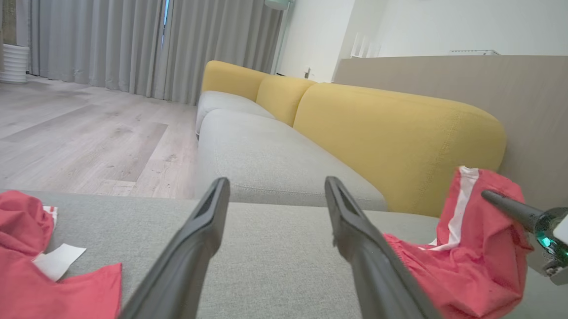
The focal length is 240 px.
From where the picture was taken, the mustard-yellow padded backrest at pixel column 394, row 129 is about 0.87 meters away.
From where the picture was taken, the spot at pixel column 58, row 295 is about 0.17 meters away.
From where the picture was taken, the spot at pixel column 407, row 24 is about 1.64 meters away.
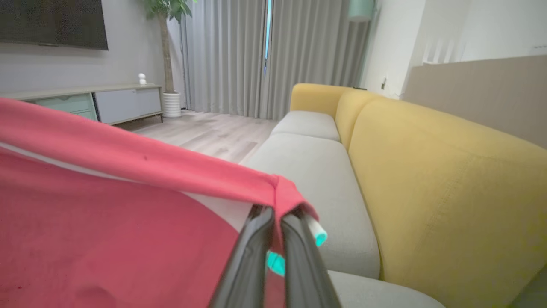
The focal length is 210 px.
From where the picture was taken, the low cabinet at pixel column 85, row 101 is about 1.85 meters away.
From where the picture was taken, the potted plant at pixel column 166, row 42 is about 2.84 meters away.
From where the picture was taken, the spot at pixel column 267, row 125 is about 3.17 meters away.
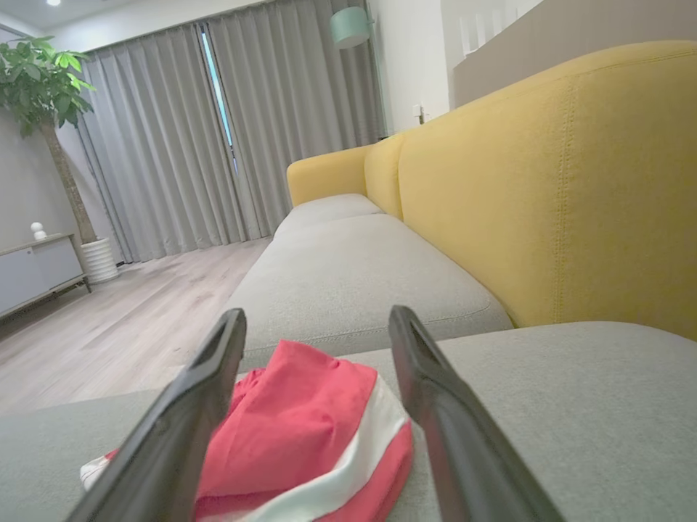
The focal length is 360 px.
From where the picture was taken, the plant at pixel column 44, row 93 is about 2.53 meters away.
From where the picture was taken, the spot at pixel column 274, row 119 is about 3.42 meters away.
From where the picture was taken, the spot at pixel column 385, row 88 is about 3.07 meters away.
